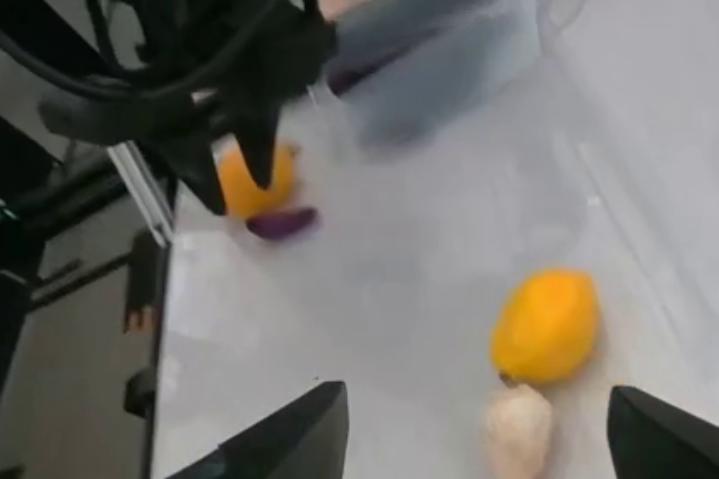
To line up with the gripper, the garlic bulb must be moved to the left in this image.
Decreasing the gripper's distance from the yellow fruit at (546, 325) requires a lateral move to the right.
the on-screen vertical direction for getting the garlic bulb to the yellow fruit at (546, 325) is up
